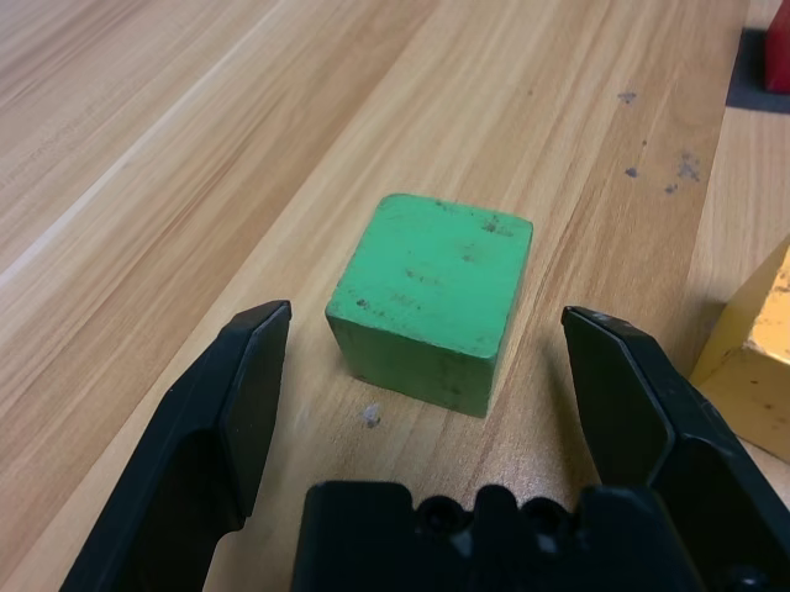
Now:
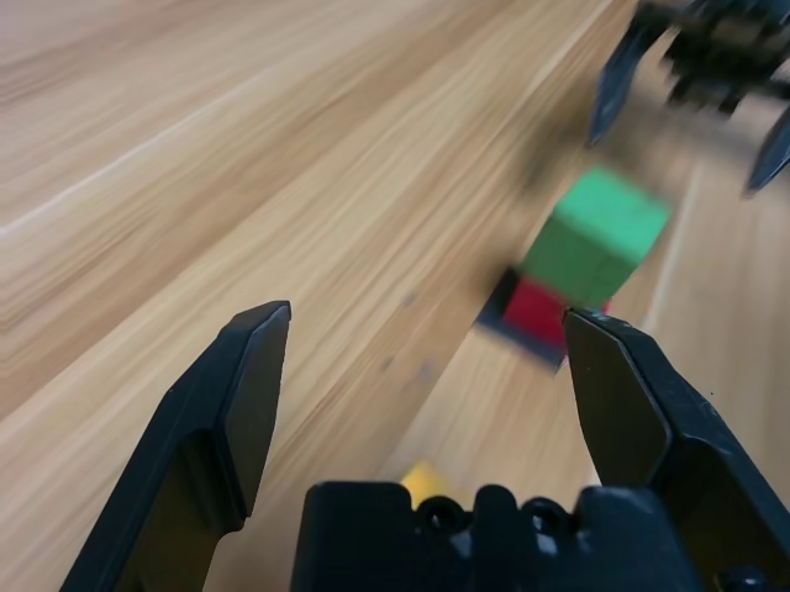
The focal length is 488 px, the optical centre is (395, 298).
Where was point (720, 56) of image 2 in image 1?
out of view
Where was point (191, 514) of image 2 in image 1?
on the gripper
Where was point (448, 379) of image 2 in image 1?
[724, 169]
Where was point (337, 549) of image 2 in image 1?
on the gripper
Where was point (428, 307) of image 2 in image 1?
[657, 98]
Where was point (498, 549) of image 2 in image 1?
on the gripper
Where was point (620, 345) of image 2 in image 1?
on the gripper
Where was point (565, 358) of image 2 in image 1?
out of view
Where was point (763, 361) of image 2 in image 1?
out of view
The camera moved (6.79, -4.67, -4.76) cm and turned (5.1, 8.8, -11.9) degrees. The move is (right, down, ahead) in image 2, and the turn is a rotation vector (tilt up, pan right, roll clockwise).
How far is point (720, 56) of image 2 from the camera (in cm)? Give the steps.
In image 1: out of view, so can't triangulate
Estimated depth ≈ 26.9 cm
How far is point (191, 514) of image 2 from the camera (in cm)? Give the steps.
In image 1: it moves with the camera, so can't triangulate
Estimated depth ≈ 7.5 cm
